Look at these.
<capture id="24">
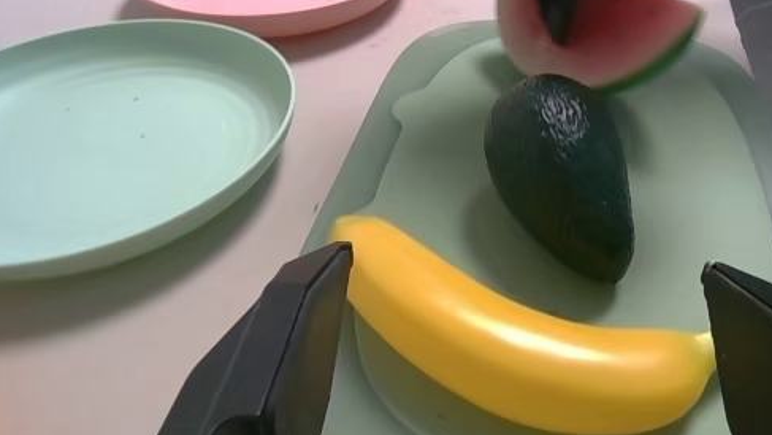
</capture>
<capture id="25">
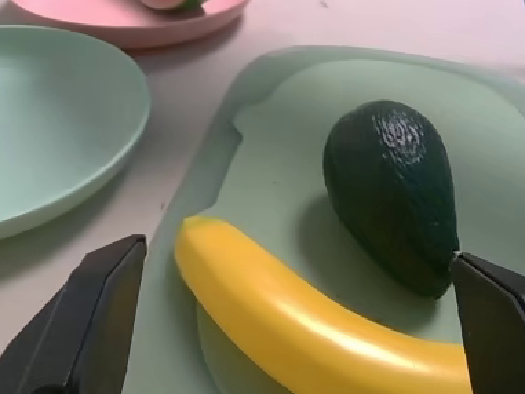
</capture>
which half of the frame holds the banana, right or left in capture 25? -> right
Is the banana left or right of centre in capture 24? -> right
